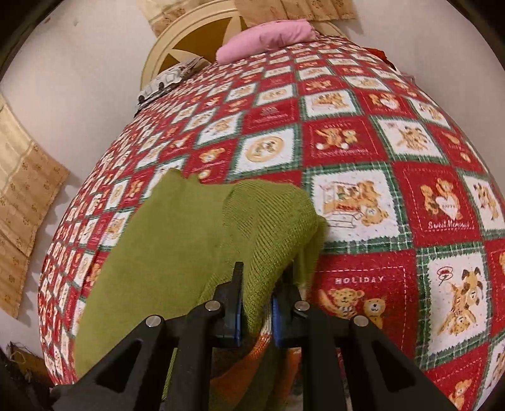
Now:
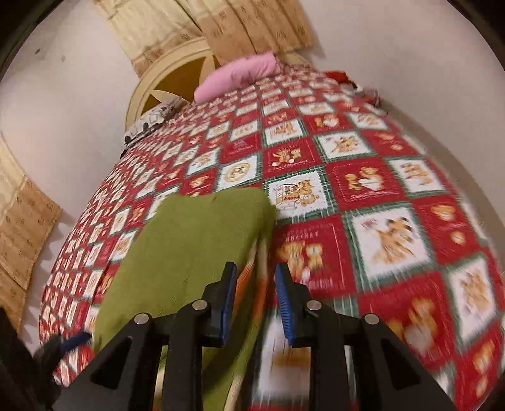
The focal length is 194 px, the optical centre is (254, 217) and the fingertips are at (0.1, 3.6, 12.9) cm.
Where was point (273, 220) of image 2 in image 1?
[320, 241]
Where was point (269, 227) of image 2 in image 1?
[312, 252]
